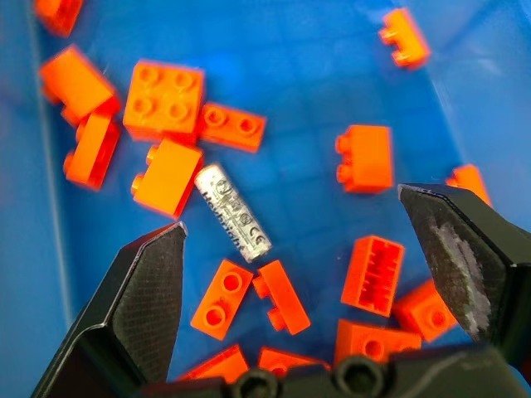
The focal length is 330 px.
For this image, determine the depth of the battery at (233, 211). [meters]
About 0.142 meters
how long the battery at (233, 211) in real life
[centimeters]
About 4.6 centimeters
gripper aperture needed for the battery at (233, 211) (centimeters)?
About 1.3 centimeters
